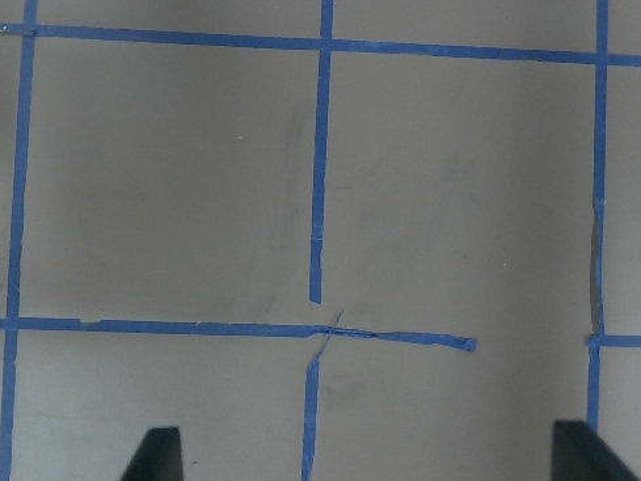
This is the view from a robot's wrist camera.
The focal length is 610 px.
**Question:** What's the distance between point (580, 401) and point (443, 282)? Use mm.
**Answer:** 154 mm.

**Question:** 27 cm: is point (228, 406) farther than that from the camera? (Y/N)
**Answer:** Y.

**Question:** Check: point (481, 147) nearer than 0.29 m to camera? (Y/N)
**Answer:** N.

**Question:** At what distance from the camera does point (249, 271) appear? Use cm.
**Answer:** 50.1 cm.

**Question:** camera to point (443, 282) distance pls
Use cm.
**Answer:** 51.1 cm.

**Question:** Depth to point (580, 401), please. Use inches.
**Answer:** 20.5 in.

